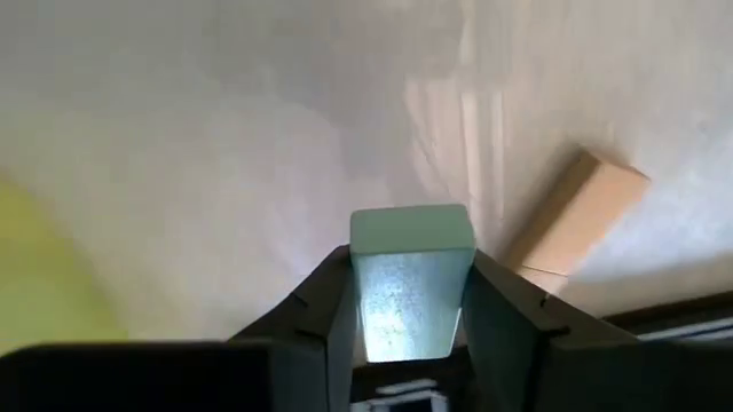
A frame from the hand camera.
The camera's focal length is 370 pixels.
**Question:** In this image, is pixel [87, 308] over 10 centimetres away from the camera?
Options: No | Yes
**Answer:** Yes

